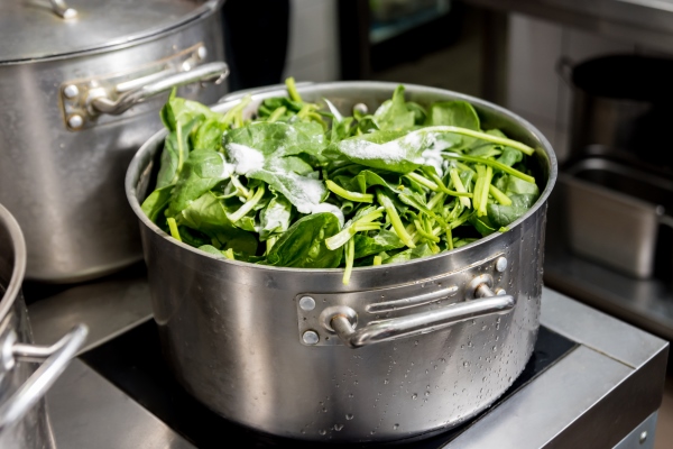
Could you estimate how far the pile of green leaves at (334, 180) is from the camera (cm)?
92.4 cm.

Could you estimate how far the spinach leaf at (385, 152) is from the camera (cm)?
90.1 cm.

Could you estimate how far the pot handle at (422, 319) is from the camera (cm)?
79.8 cm.

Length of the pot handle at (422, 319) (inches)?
4.5 in.

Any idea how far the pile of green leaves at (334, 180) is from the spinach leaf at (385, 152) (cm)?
4.7 cm.

